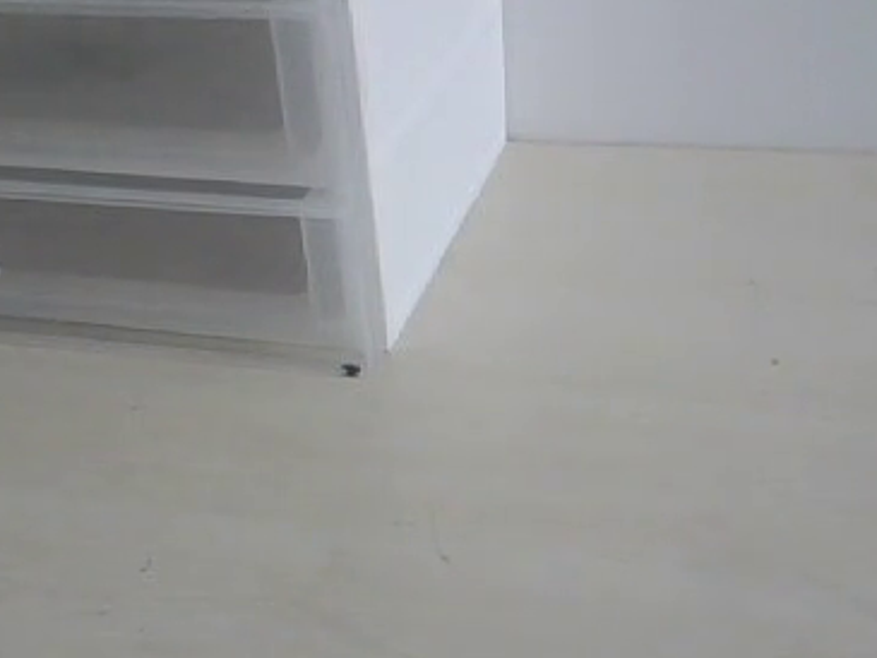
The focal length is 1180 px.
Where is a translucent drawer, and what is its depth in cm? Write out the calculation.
Position in the image: (181, 99)
Opposite edges: (27, 166), (30, 17)
Size in the image = √((30 − 27)² + (166 − 17)²) = 149 px
Actual size ≈ 6.0 cm
Depth = focal length × actual size ÷ size in the image = 1180 × 6.0 ÷ 149 = 47.5 cm
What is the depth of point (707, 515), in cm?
41.7
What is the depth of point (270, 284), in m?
0.502
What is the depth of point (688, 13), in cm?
64.5
